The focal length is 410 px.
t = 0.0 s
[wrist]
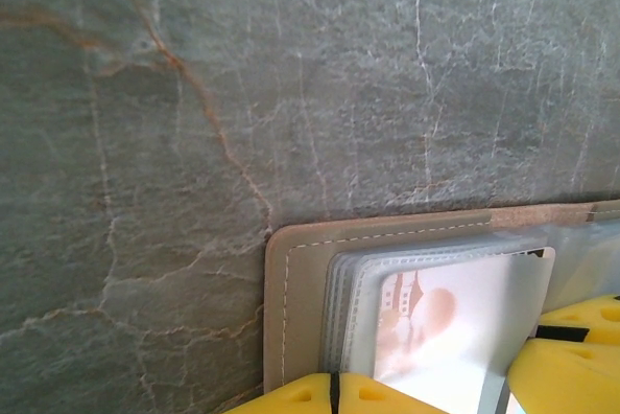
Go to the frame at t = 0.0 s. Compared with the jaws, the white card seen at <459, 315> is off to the right.
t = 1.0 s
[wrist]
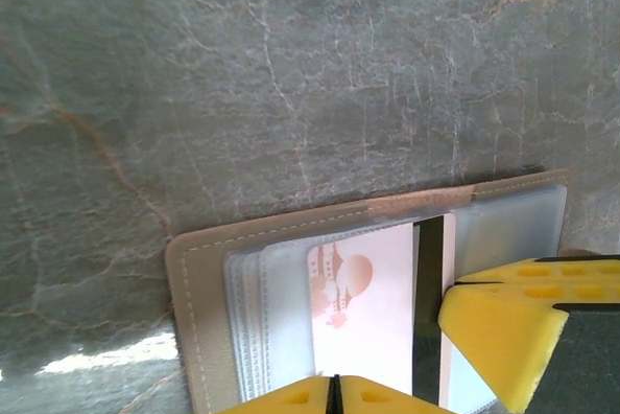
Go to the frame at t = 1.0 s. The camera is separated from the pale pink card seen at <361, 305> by 0.13m.
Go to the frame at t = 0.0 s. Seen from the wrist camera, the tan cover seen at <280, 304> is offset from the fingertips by 0.01m left.
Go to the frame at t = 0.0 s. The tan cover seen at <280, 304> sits 0.08m from the camera.
